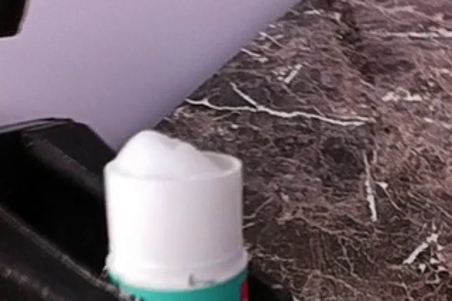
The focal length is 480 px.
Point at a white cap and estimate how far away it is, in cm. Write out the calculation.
Position in the image: (171, 195)
Edges: (172, 139), (178, 289)
Size in pixels = √((178 - 172)² + (289 - 139)²) = 150 px
True size ≈ 2.2 cm
Distance = focal length × true size / size in pixels = 480 × 2.2 / 150 = 7.0 cm
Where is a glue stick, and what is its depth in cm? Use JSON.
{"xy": [178, 259], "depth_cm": 6.9}
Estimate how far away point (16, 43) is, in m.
0.53
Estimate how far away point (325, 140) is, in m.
0.52
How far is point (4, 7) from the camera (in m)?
0.10
